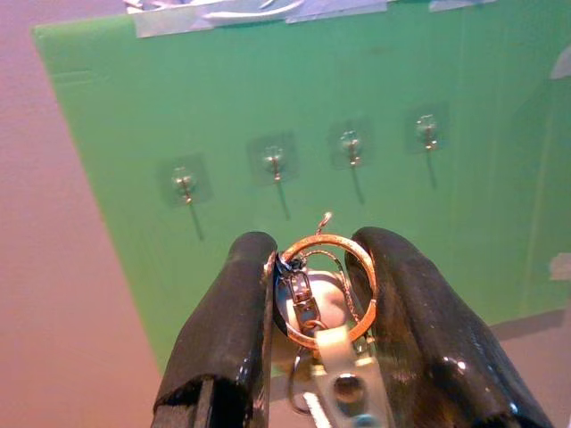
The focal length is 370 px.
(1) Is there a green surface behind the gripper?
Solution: Yes, there is.
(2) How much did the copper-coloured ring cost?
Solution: I can't tell what the ring cost from the photo.
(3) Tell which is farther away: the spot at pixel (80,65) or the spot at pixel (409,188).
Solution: spot at pixel (409,188)
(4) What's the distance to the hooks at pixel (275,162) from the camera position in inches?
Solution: 15.3
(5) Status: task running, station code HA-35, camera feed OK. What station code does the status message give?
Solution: The station code is HA-35.
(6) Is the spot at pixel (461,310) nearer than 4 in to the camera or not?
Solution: Yes
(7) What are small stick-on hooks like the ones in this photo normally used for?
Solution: Hanging up light items.
